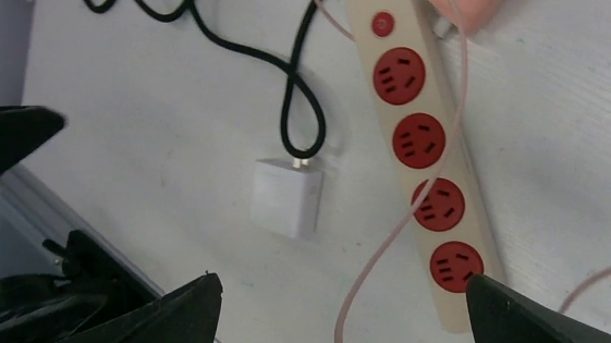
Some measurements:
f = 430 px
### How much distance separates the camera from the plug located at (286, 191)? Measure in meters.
Approx. 0.343 meters.

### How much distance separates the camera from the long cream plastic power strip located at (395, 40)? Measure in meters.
Approx. 0.279 meters.

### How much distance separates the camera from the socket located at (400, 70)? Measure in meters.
Approx. 0.279 meters.

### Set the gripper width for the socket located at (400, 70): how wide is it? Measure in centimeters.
Approx. 3.5 centimeters.

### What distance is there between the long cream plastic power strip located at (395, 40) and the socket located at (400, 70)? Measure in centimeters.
Approx. 1.9 centimeters.

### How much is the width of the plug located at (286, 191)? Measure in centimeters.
Approx. 5.5 centimeters.

